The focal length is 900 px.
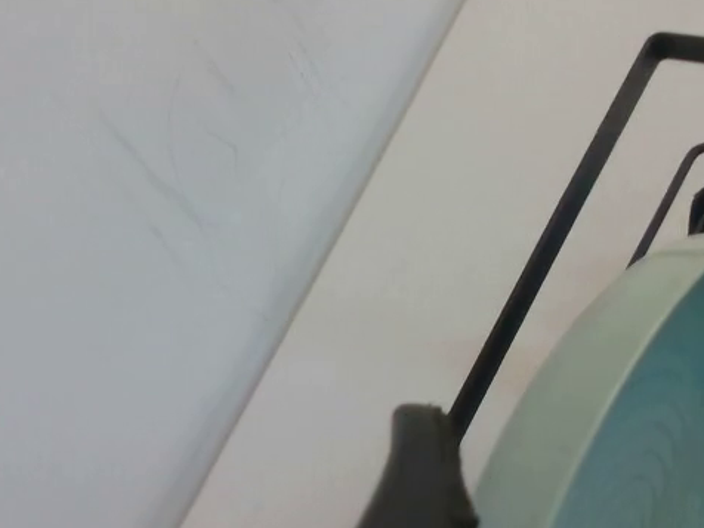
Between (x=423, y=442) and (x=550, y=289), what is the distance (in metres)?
0.359

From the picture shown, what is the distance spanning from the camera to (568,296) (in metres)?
0.439

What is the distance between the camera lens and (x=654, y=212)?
433 mm

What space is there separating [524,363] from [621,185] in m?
0.101

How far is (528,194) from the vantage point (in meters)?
0.480

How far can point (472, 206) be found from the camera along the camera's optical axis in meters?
0.499

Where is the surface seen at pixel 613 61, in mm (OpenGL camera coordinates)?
(139, 108, -487)

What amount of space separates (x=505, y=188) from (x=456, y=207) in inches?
1.19

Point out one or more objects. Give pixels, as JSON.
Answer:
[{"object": "rack wire", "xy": [558, 246]}]

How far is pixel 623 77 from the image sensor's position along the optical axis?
47.8cm

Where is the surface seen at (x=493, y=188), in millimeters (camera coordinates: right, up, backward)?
(77, 41, -496)

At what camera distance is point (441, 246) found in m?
0.500

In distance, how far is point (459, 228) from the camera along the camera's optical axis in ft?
1.633

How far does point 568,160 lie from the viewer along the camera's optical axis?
1.559ft
